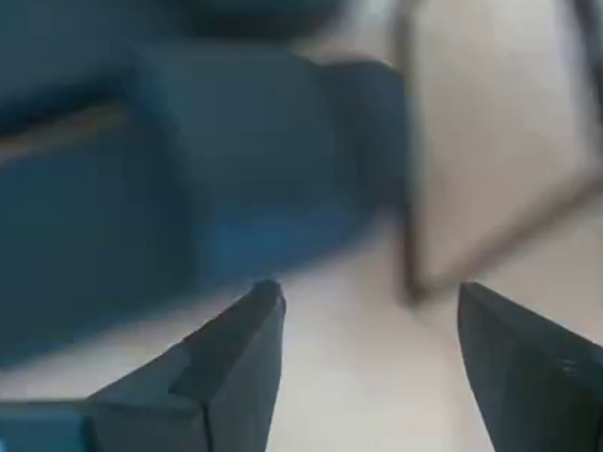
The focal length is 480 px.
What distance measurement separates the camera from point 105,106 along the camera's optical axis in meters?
0.242

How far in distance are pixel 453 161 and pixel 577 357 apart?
0.216 metres

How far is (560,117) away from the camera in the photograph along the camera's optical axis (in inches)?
11.82

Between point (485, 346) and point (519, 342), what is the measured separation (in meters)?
0.013

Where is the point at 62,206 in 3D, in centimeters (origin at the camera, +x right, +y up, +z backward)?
(-9.6, 0.8, -19.9)

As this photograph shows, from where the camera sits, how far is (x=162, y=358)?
0.068 meters

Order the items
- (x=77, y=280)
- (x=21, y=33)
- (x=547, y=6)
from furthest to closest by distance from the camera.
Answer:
(x=547, y=6) > (x=21, y=33) > (x=77, y=280)

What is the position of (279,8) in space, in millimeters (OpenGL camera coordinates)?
(-11, 117, -260)

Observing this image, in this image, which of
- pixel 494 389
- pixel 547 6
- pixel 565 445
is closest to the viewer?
pixel 565 445

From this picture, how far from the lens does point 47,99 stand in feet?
0.729

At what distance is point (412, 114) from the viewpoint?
0.920 ft

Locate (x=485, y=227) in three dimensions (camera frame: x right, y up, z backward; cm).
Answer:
(10.1, -0.1, -25.7)

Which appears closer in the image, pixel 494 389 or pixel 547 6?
pixel 494 389

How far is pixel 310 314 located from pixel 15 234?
0.410 ft

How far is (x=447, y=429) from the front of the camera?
0.211m

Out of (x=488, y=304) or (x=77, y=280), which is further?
(x=77, y=280)

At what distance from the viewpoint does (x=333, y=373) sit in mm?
214

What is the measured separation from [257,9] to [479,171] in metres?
0.151

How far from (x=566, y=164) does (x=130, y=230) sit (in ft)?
0.826

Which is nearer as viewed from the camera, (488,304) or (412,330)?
(488,304)

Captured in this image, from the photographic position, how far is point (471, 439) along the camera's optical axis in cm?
21.1

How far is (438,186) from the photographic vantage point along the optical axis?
26.3cm

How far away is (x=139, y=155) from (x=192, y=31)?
7.6cm
